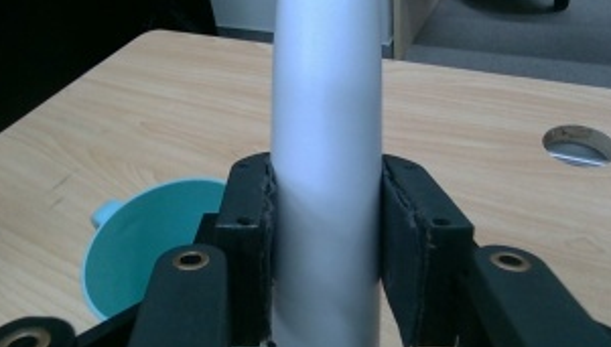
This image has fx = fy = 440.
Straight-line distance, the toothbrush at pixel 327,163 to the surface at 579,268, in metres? My estimate is 0.254m.
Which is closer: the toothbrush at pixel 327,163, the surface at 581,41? I'd say the toothbrush at pixel 327,163.
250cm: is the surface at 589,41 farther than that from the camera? No.
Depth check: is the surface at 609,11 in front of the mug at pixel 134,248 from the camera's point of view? No.
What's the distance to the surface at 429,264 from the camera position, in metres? Approximately 0.074m.
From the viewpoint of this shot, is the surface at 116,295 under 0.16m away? No.
